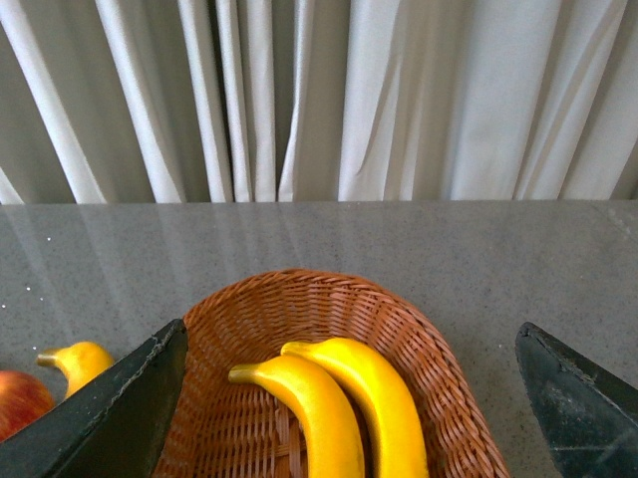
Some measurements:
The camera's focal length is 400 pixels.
Determine whether the gripper fingers lie to the left or right of the woven wicker basket at (x=231, y=430) in image coordinates.
a) right
b) left
-> a
Left or right: which lateral move takes the gripper toward the apple at (x=25, y=397)?
a) right
b) left
-> b
If the gripper travels 20 centimetres the way it's pointing, do its fingertips stop short of the point level with the apple at (x=25, y=397)?
a) Yes
b) No
-> b
If the camera-carrying gripper advances 30 centimetres, do the fingertips travel past the point even with the woven wicker basket at (x=231, y=430)?
a) No
b) Yes
-> b
